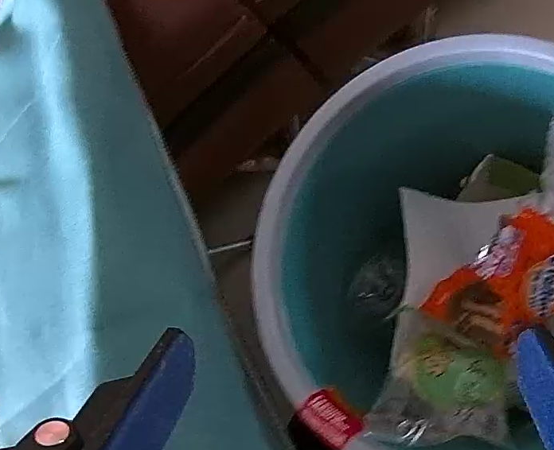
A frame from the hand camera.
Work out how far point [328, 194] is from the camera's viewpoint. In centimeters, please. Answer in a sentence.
Its depth is about 29.4 centimetres.
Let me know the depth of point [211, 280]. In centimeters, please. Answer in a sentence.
The depth is 28.0 centimetres.
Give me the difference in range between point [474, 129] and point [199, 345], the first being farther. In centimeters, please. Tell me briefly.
Just about 5.9 centimetres.
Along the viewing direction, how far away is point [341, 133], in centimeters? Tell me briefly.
Roughly 27.6 centimetres from the viewpoint.
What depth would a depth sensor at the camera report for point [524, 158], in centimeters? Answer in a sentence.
That's 31.3 centimetres.
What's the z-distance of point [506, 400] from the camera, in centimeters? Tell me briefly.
Maybe 21.0 centimetres.
